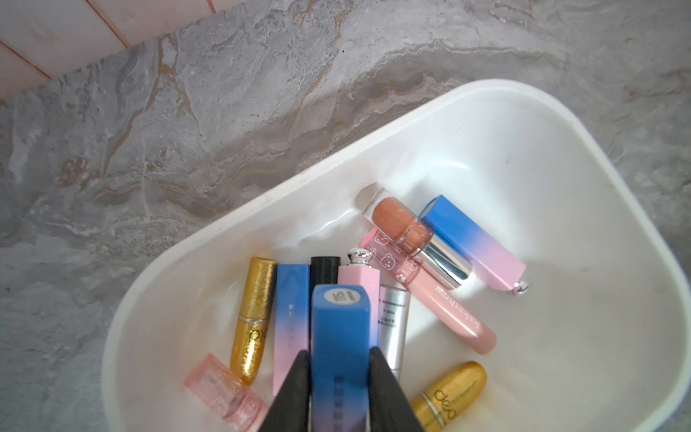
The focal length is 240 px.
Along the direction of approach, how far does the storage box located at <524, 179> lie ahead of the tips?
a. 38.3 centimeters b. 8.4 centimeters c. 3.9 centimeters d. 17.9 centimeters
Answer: b.
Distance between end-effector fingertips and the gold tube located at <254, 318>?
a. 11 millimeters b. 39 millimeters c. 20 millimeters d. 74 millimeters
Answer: d.
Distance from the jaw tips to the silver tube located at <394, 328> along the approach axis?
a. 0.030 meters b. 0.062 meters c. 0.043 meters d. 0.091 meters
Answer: c.
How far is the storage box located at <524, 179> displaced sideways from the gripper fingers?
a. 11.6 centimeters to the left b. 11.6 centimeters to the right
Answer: b.
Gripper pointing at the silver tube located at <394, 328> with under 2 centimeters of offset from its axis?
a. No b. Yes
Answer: a.
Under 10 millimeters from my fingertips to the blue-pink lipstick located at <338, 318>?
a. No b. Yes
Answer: a.
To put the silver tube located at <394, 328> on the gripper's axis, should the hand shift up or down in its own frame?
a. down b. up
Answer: a.
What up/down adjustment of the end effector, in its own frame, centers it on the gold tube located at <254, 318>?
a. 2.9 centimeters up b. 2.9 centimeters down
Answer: b.
